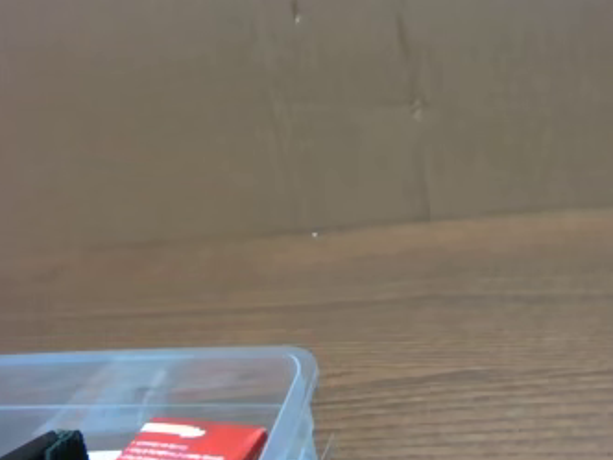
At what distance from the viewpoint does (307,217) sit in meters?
0.683

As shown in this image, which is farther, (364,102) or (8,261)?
(8,261)

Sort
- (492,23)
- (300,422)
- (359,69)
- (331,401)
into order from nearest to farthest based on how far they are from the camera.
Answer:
1. (300,422)
2. (331,401)
3. (492,23)
4. (359,69)

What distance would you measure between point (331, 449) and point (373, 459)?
2.9 cm

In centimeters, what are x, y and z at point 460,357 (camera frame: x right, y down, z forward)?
(11.0, 9.0, 41.4)

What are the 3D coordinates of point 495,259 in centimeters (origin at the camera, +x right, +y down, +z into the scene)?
(17.3, 2.7, 53.1)

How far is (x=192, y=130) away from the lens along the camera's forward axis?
0.677 meters

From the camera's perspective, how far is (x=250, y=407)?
30.8 cm

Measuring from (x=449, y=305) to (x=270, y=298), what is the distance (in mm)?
172

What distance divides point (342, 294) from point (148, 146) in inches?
12.16

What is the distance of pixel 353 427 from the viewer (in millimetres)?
376

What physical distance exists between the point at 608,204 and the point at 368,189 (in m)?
0.246

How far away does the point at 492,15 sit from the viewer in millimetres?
535

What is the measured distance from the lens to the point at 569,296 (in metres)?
0.449

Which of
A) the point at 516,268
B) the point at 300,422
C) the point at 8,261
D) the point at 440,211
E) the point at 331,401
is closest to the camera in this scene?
the point at 300,422

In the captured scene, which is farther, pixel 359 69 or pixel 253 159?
pixel 253 159

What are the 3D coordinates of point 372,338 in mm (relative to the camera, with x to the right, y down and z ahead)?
(52, 85, 463)

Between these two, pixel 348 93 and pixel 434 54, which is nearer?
pixel 434 54

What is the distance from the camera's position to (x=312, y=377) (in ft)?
0.908

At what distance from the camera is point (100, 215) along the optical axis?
0.767 m

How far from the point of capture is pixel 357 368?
0.432 meters

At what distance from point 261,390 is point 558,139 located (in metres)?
0.409

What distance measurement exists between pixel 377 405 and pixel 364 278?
7.06 inches
